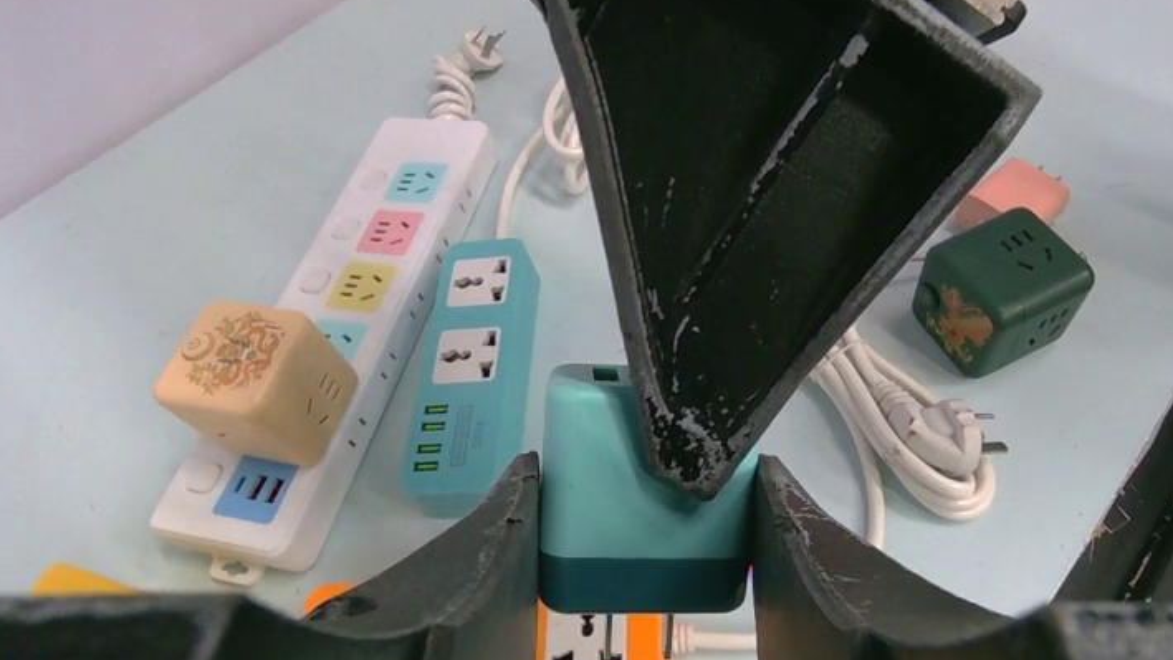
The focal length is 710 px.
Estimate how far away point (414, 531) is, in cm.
35.8
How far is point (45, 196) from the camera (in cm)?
52.8
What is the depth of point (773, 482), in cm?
12.4
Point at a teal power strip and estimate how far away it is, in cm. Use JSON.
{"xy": [478, 334], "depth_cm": 37.9}
